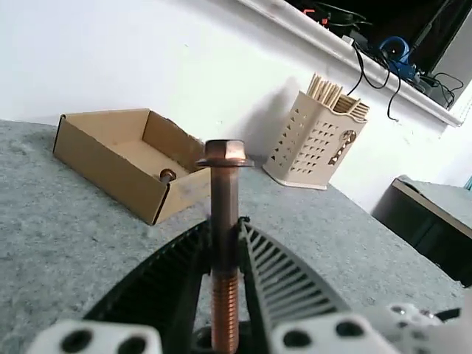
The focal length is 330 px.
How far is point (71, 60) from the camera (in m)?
0.41
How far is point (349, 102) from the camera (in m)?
0.59
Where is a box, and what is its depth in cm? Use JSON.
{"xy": [127, 166], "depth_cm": 34.2}
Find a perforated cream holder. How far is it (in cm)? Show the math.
Position in the image: (318, 134)
Opposite edges: (292, 186), (332, 108)
Apparent size = sqrt((332 - 292)^2 + (186 - 108)^2) = 88 px
Real size ≈ 15.7 cm
Depth = focal length * real size / apparent size = 330 * 15.7 / 88 = 58.9 cm
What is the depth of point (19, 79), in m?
0.39
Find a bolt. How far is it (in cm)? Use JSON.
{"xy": [225, 155], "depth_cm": 11.3}
